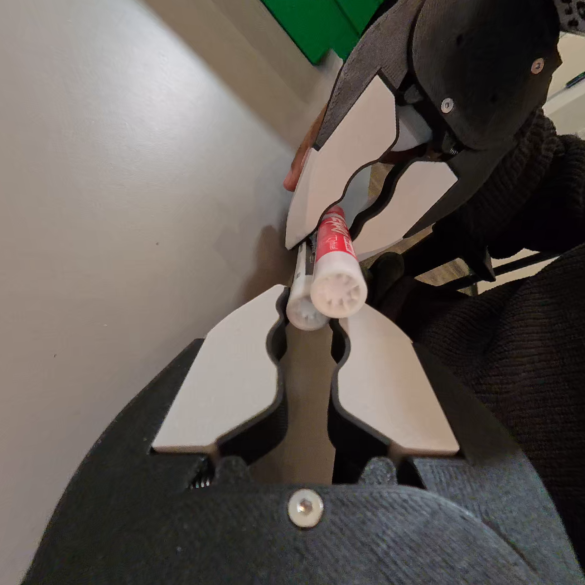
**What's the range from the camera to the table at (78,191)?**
I'd estimate 0.138 metres.

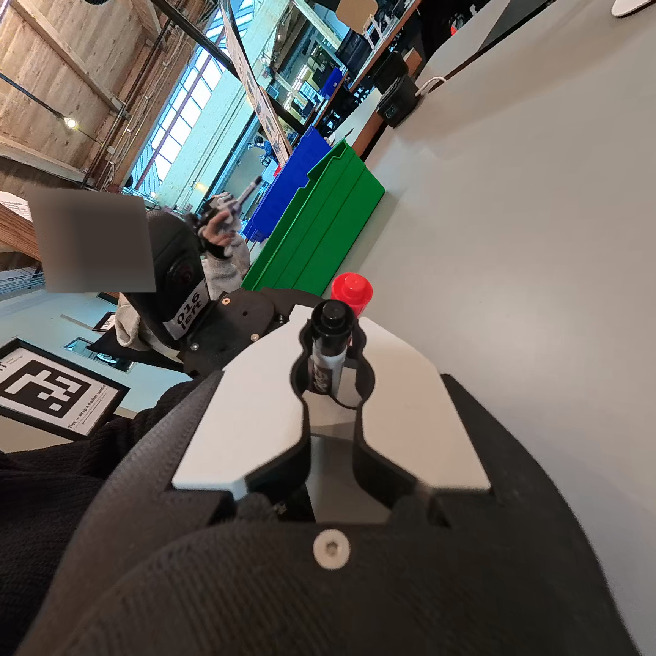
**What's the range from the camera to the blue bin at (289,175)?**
I'd estimate 0.796 metres.

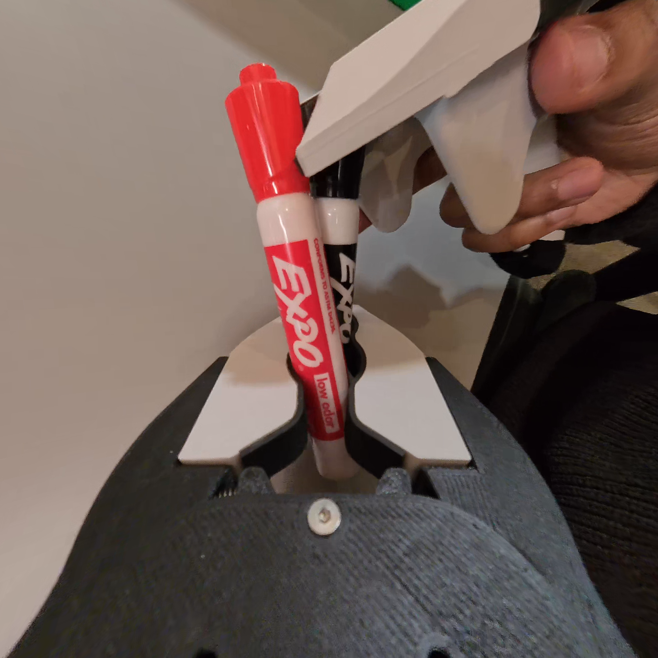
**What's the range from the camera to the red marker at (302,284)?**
I'd estimate 0.075 metres.

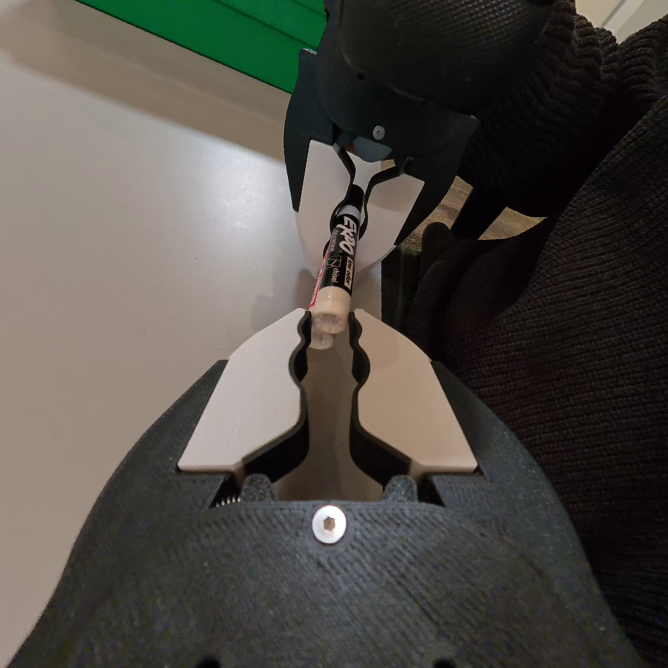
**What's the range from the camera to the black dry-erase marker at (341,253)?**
I'd estimate 0.153 metres.

